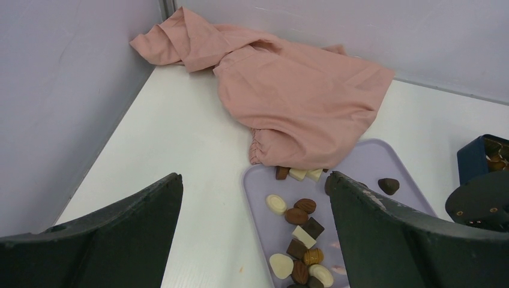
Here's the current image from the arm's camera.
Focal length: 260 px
Operator: Would taping a card over the left half of the image leave the lilac tray seen at (371, 163) mostly uncovered?
Robot: yes
Operator: I want a half-size crop that excludes the part of the lilac tray seen at (371, 163). Which half do I discard, right or left?
Robot: right
